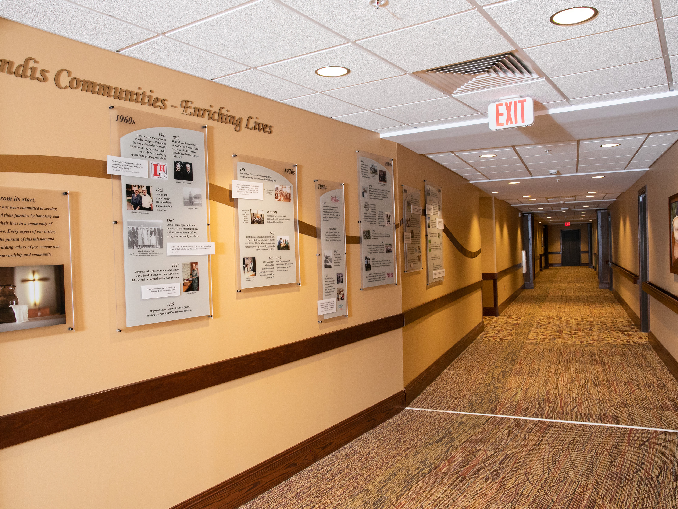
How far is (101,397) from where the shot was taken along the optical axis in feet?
8.28

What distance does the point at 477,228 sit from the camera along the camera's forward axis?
9544 millimetres

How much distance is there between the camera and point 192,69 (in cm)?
295

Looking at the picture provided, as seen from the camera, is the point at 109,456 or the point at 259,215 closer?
the point at 109,456

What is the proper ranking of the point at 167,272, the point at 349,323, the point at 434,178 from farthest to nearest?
the point at 434,178 → the point at 349,323 → the point at 167,272

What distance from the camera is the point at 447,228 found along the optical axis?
732 centimetres

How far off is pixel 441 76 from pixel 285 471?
10.0ft

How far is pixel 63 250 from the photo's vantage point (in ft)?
7.86

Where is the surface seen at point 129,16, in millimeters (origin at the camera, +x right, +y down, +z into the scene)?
(-965, -1096, 2246)

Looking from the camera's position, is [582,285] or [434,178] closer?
[434,178]

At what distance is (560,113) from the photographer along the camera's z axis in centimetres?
421

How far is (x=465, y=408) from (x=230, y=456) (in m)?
2.84

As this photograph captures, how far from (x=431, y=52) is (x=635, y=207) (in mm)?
8135

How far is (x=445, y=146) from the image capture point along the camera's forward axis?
537cm

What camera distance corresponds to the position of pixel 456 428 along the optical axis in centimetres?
465

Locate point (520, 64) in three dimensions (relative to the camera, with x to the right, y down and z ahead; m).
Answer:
(1.14, -1.20, 3.14)

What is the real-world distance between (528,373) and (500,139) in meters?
3.16

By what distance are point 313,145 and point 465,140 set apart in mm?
1863

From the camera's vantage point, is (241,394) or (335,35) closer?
(335,35)

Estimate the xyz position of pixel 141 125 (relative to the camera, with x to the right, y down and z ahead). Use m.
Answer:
(-1.12, -0.73, 2.76)

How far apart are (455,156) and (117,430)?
16.1 feet

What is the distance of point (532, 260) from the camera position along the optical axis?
19026 millimetres

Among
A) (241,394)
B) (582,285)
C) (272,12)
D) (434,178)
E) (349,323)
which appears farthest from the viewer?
(582,285)
